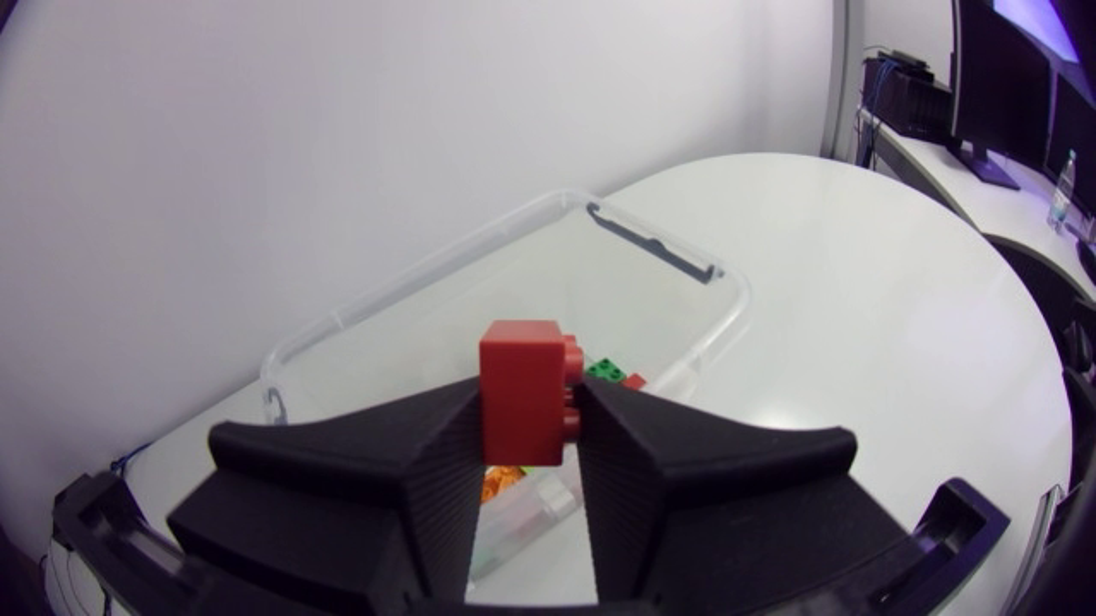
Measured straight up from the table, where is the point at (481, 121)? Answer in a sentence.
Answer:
It's 0.189 m up.
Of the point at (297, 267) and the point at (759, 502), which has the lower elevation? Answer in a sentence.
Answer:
It's the point at (297, 267).
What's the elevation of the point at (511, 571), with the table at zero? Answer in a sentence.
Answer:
Its height is 0.000 m.
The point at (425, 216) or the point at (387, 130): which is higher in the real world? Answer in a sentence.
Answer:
It's the point at (387, 130).
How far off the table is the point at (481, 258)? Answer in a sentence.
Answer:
It's 0.158 m up.
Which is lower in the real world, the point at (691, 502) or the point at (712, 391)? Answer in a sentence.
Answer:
It's the point at (712, 391).
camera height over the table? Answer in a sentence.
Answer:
It's 0.332 m up.
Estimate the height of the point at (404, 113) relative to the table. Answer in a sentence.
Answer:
Its height is 0.237 m.
